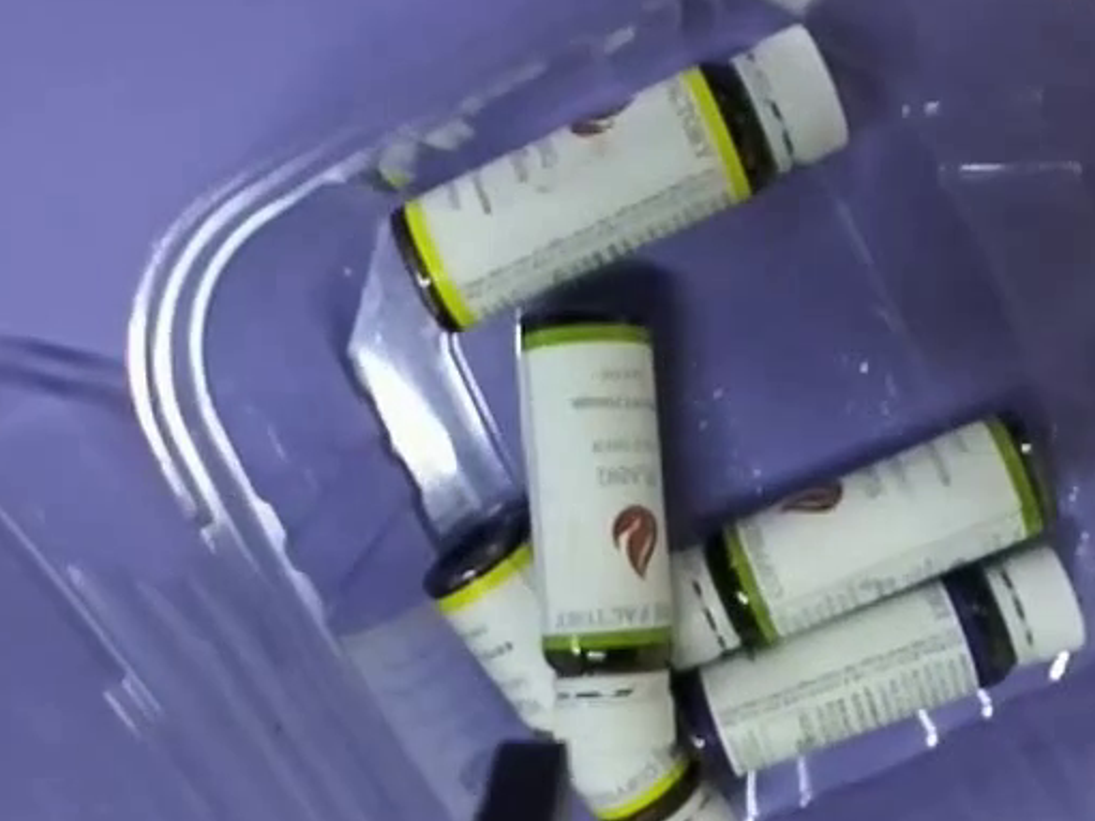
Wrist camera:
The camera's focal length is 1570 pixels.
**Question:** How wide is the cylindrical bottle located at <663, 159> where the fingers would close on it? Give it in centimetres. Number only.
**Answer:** 2.2

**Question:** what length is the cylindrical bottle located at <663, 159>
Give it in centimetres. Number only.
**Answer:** 7.8

